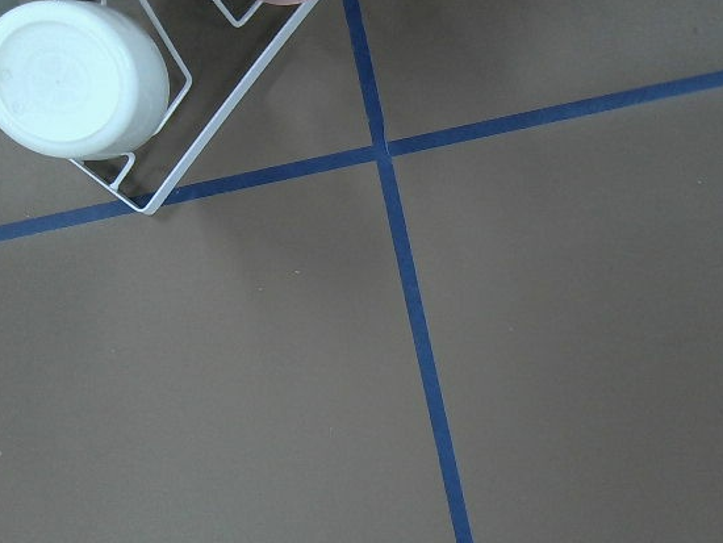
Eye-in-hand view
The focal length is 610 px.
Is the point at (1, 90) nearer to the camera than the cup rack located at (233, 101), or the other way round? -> The point at (1, 90)
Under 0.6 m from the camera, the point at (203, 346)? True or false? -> True
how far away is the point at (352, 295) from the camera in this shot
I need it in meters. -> Approximately 0.382 m
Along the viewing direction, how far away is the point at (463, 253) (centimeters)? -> Approximately 38.1 cm
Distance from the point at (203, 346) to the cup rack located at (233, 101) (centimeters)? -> Approximately 15.5 cm
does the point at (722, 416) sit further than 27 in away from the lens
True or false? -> False
